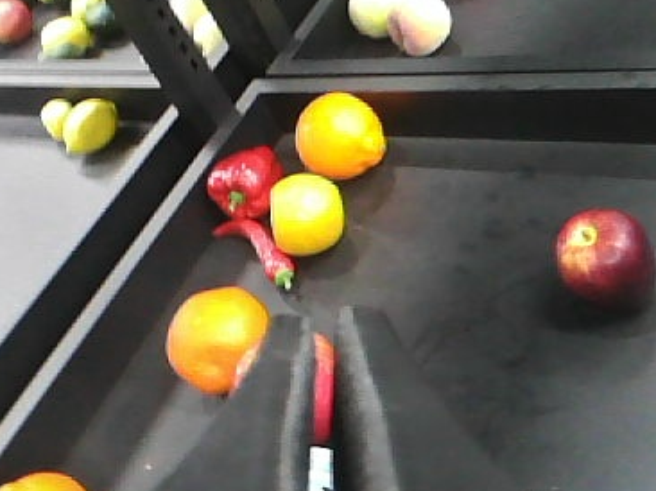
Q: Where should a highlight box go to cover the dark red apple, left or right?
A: Right
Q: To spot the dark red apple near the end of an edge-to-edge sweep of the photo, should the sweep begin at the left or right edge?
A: Left
